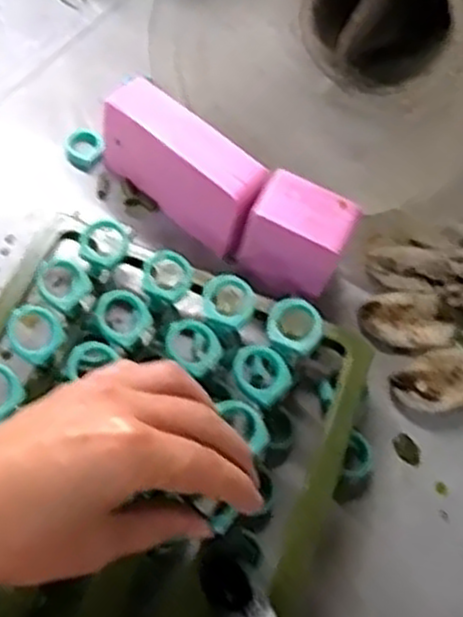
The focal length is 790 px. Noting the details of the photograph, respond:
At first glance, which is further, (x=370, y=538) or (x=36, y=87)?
(x=36, y=87)

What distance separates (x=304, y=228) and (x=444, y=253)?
122mm

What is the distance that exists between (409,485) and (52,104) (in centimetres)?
33.5

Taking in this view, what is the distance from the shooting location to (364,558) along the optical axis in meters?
0.45

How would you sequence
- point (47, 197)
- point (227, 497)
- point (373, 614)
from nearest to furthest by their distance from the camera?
1. point (227, 497)
2. point (373, 614)
3. point (47, 197)

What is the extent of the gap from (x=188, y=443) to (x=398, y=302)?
0.22 meters

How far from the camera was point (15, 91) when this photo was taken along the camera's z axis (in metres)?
0.54

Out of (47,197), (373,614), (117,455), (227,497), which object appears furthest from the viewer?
(47,197)

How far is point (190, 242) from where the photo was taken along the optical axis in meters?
0.52

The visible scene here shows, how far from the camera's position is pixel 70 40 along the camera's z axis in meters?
0.58

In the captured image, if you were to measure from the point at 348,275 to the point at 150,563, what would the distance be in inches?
8.38

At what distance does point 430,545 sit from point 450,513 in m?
0.02

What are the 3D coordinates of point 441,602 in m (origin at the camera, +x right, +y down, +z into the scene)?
(0.103, 0.145, 0.447)

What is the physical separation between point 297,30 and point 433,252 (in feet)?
0.58

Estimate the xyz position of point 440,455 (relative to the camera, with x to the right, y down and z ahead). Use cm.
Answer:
(11.4, 7.9, 48.2)

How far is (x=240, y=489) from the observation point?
0.36 m

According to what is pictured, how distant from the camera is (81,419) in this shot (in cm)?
31.8

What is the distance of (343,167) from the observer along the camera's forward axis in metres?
0.52

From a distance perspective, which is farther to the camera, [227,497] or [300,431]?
[300,431]

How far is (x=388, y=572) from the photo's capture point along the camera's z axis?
1.470ft

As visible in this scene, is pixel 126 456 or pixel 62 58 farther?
pixel 62 58

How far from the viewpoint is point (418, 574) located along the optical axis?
45.1 centimetres

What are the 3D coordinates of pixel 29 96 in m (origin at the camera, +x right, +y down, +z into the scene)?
(-0.146, -0.153, 0.543)
